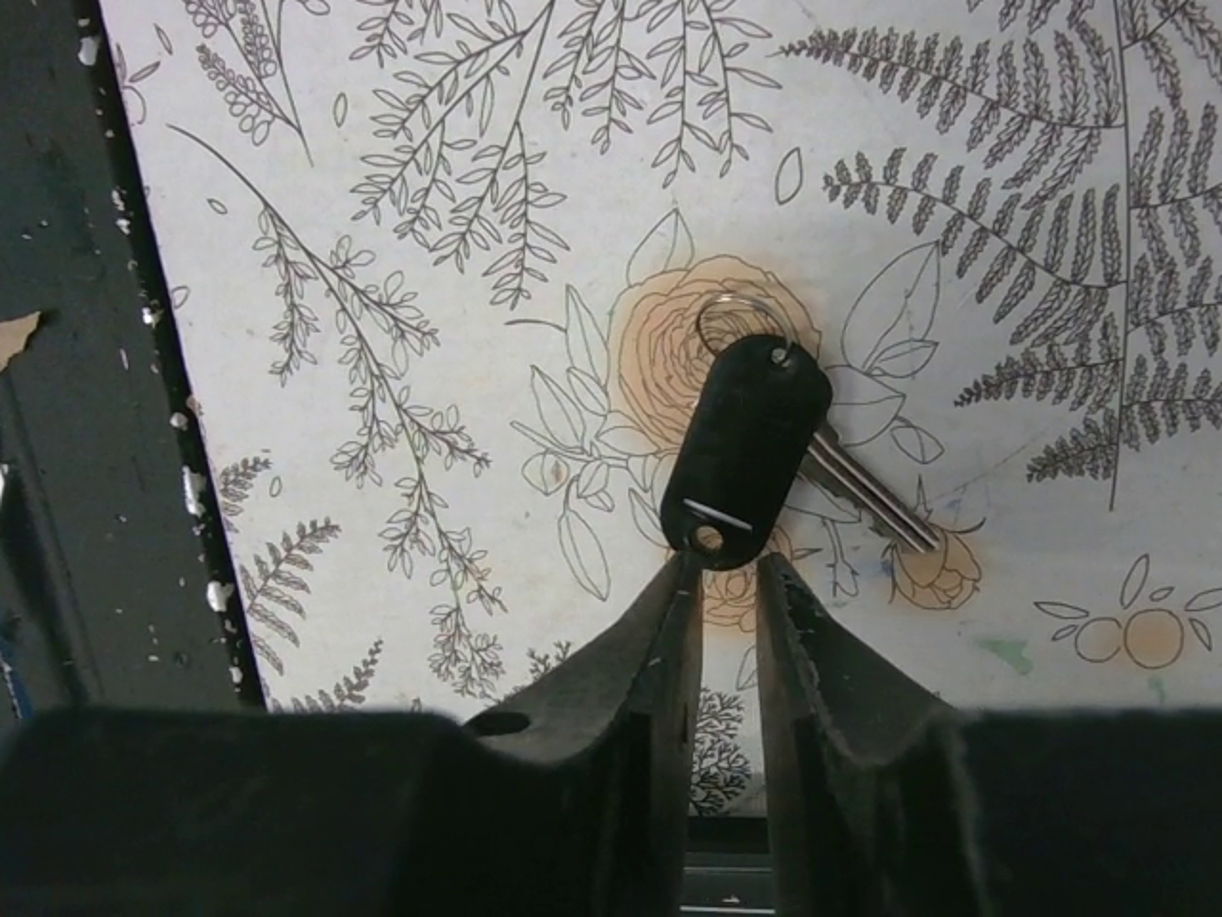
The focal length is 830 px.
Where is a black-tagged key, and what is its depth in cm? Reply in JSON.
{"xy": [766, 392], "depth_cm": 14.5}
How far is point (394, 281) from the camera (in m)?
0.160
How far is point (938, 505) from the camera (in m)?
0.156
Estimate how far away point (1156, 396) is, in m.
0.144
